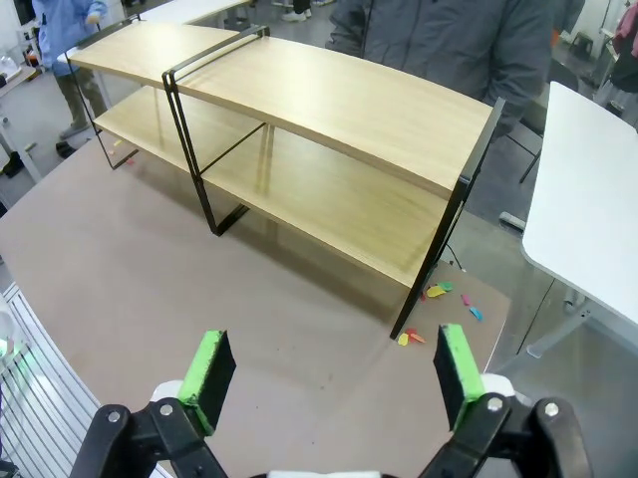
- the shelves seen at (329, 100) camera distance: 0.41 m
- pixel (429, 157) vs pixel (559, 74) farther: pixel (559, 74)
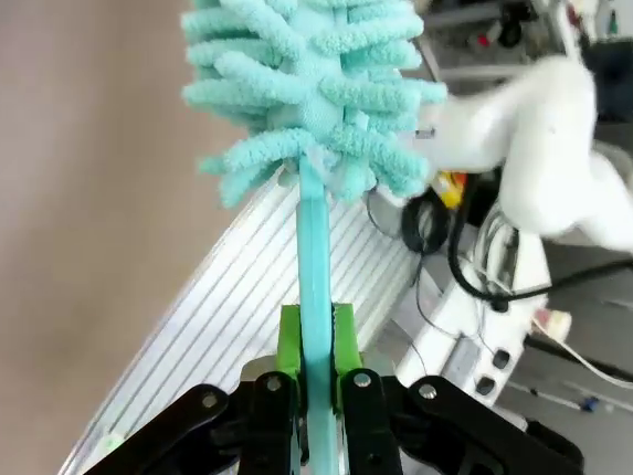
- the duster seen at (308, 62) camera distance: 0.11 m
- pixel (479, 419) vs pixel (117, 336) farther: pixel (117, 336)
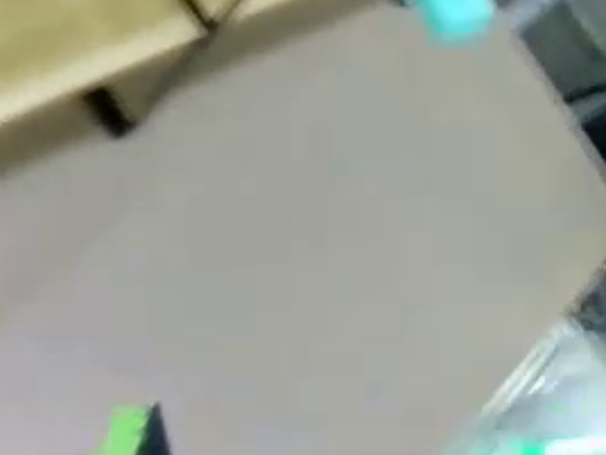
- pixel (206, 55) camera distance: 0.75 m
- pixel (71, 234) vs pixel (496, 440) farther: pixel (496, 440)
